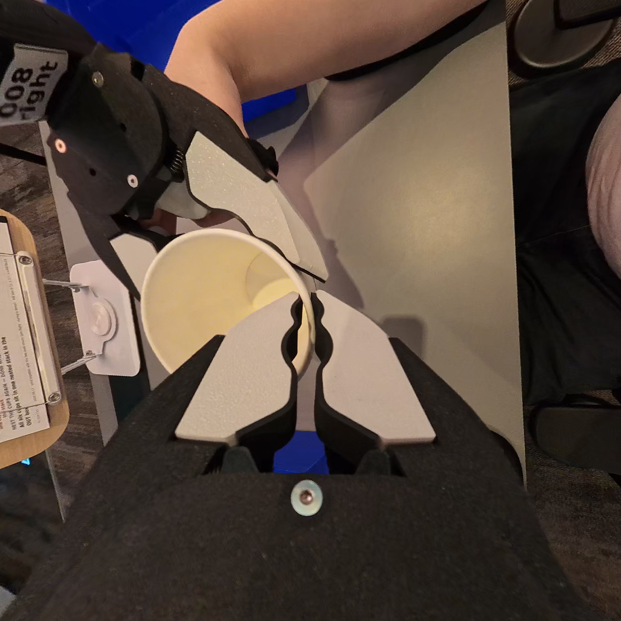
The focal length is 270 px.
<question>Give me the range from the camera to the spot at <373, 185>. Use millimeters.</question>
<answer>Around 316 millimeters.</answer>
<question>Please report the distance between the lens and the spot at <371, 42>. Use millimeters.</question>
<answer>The spot at <371, 42> sits about 222 millimeters away.</answer>
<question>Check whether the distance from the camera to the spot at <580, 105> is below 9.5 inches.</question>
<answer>no</answer>
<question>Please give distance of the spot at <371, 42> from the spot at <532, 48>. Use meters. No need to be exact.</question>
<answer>0.93 meters</answer>
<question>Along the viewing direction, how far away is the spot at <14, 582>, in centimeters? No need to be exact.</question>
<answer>Roughly 285 centimeters from the viewpoint.</answer>
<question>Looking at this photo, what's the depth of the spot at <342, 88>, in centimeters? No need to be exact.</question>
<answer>Around 31 centimeters.</answer>
